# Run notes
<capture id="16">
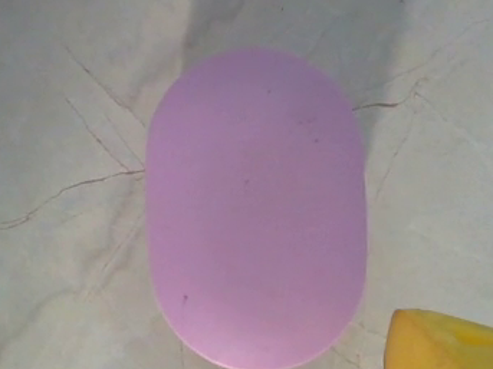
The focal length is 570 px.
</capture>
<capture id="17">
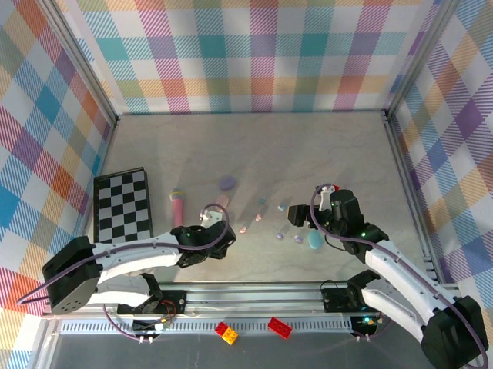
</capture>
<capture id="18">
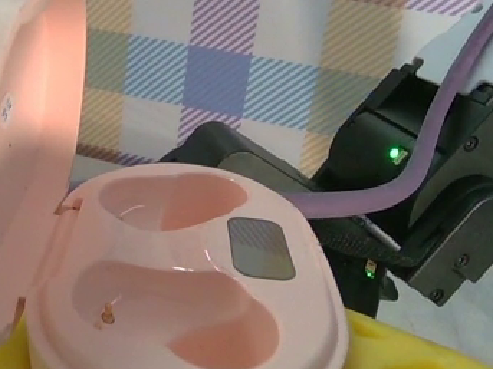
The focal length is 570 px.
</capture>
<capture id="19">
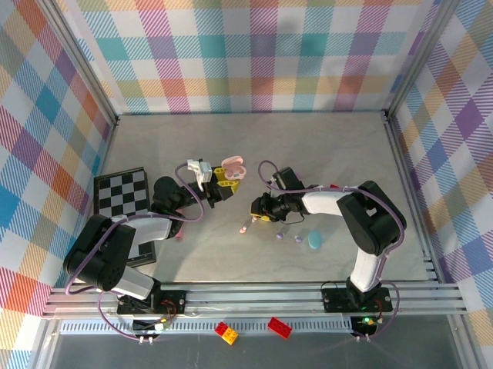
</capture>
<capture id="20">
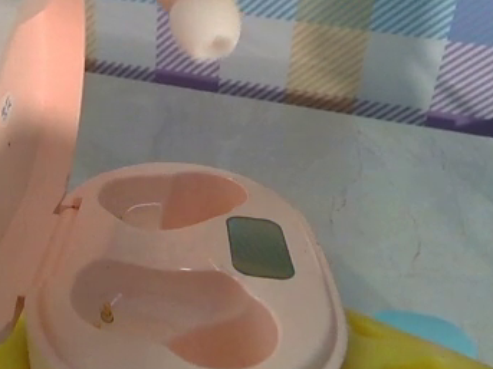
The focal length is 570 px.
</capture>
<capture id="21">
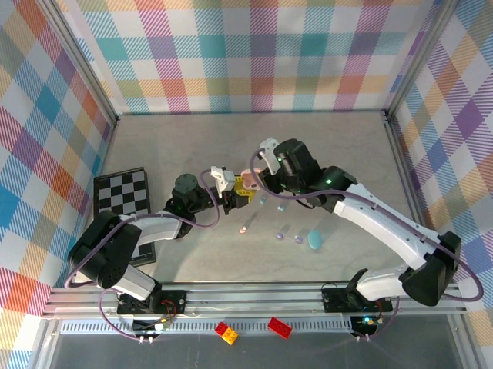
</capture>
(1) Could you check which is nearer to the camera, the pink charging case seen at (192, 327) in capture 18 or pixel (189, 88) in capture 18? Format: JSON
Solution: {"answer": "pink charging case seen at (192, 327) in capture 18"}
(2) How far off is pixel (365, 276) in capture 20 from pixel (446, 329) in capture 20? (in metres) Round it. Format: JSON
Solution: {"answer_m": 0.08}
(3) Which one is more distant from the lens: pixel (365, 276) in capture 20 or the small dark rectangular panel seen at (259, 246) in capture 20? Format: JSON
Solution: {"answer": "pixel (365, 276) in capture 20"}
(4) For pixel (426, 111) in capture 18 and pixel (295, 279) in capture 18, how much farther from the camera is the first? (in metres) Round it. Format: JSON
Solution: {"answer_m": 0.18}
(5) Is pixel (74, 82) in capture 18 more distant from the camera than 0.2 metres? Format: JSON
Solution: {"answer": false}
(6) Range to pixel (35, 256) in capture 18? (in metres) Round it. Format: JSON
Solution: {"answer_m": 0.07}
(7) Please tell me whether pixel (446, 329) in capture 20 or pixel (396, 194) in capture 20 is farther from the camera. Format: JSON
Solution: {"answer": "pixel (396, 194) in capture 20"}
